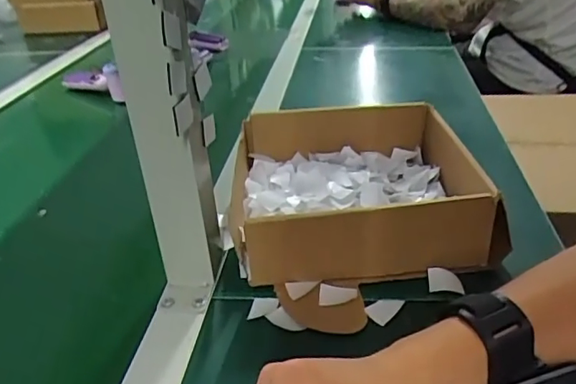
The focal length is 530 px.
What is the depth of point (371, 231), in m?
0.487
